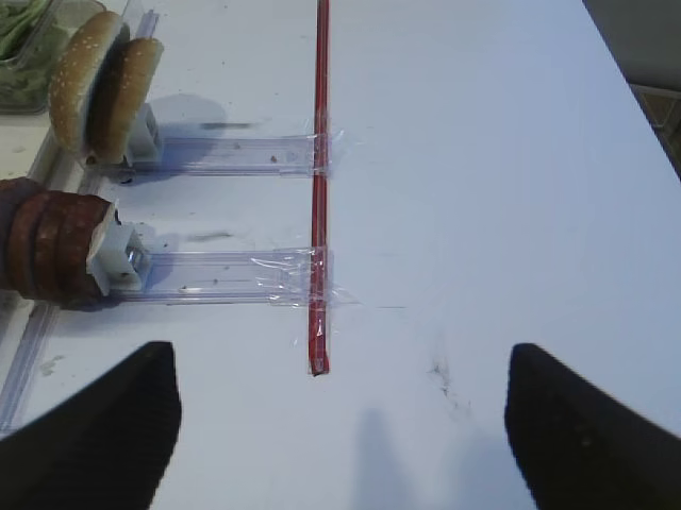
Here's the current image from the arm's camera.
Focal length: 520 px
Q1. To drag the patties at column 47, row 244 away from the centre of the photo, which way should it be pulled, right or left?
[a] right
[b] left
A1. b

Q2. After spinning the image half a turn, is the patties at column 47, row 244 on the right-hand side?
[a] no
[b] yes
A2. b

